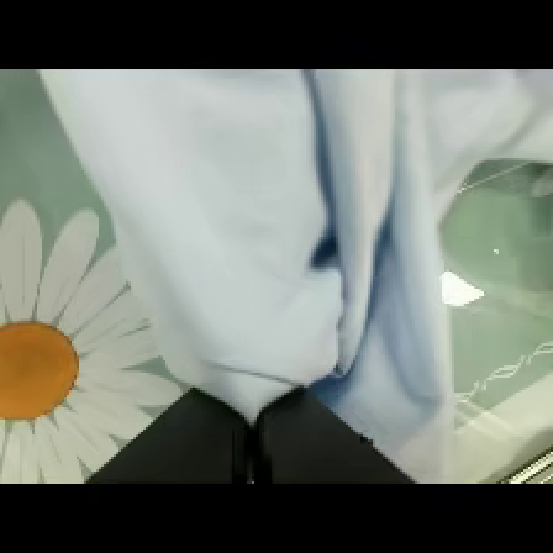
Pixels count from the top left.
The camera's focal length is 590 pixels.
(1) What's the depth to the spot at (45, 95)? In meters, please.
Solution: 0.193 meters
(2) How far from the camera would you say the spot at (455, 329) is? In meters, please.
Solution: 0.307 meters
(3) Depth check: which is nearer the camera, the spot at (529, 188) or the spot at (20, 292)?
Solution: the spot at (20, 292)
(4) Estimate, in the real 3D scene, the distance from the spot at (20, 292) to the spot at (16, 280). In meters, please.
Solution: 0.005 meters
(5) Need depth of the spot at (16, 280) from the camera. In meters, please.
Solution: 0.205 meters
